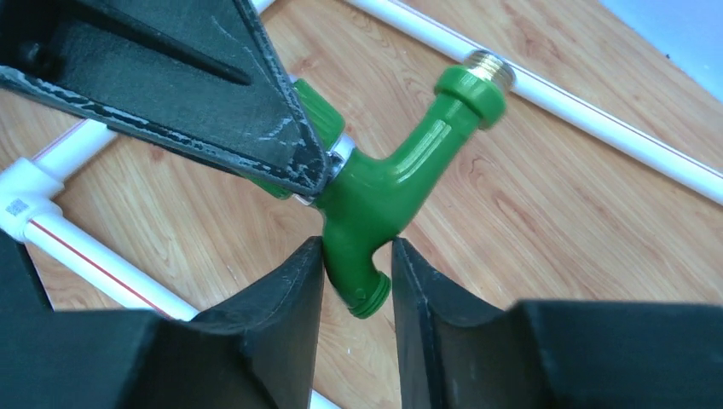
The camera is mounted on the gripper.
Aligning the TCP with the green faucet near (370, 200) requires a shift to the right.
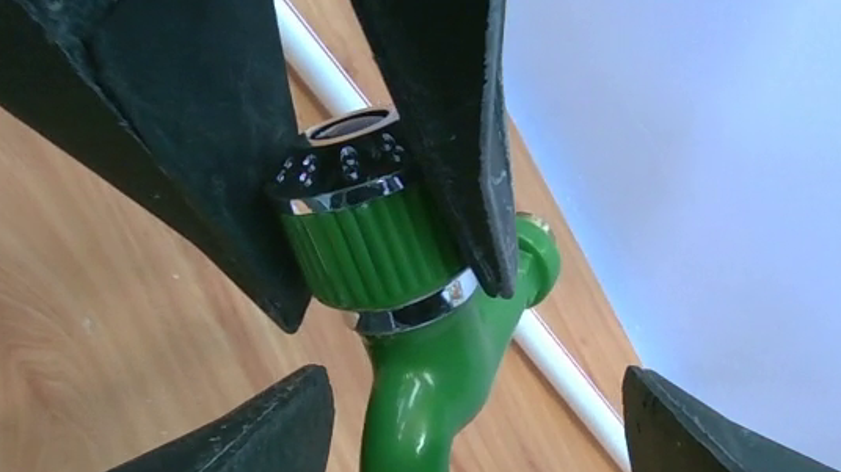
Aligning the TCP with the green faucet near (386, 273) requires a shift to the left.
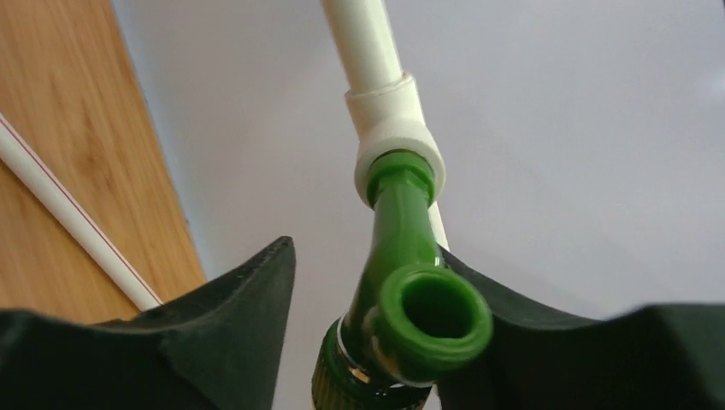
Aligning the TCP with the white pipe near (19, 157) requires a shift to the left.
